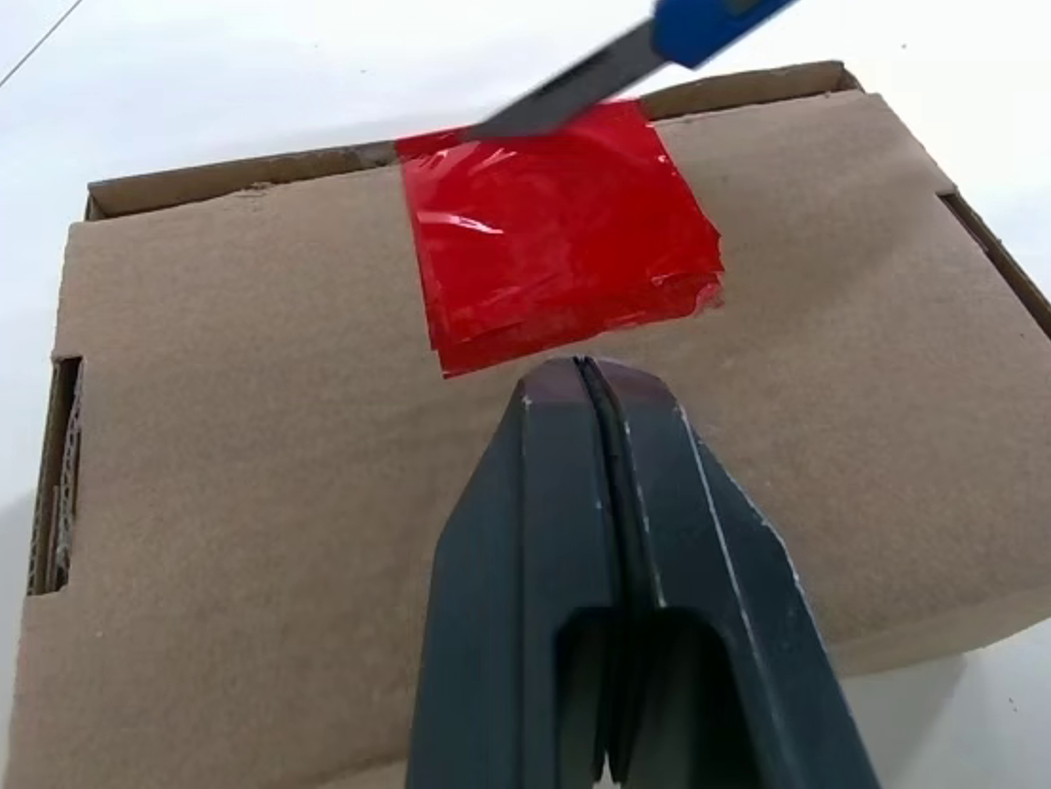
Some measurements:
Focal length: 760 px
- On screen, relative to the red tape at pixel (x=554, y=239), is the box at pixel (x=264, y=448) up or down?
- down
- From the camera's view, to reach the red tape at pixel (x=554, y=239), which way must the box at pixel (x=264, y=448) travel horizontally?
- right
- At a 3 inches opening, is the red tape at pixel (x=554, y=239) narrow enough for the gripper fingers?
- yes
